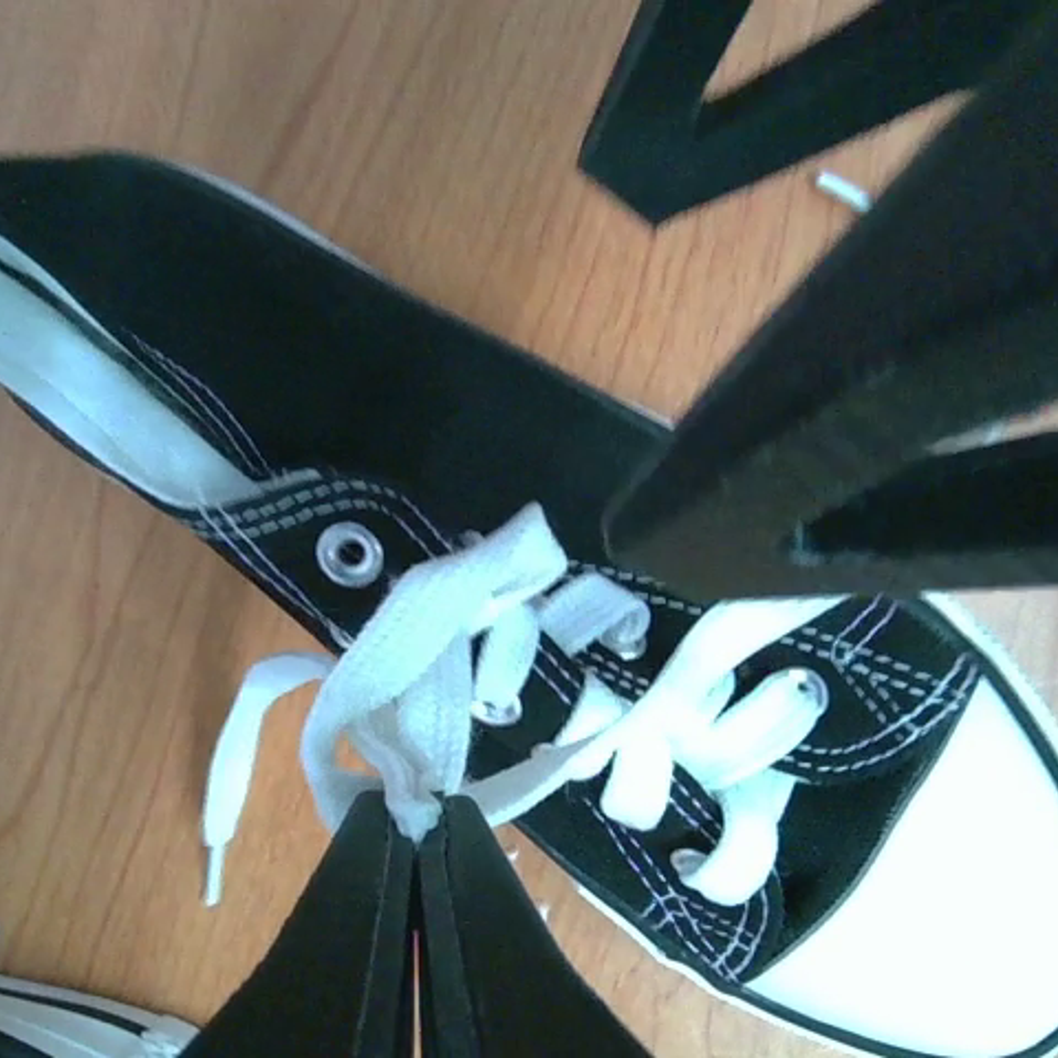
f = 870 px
**If I exchange the positions of the metal eyelet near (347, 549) and the shoe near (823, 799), which way does the metal eyelet travel in this photo, left or right?
1) right 2) left**
1

**If this photo were turned upside down, would the metal eyelet show up to the right or left of the shoe?
1) left 2) right**
2

**With y measured upward from the image's bottom edge, is the y of the shoe greater than the y of the metal eyelet?
1) yes 2) no**
2

**Suppose the gripper picks items starting from the bottom of the frame and working up. Which of the shoe or the metal eyelet does it pick second?
1) the shoe 2) the metal eyelet**
2

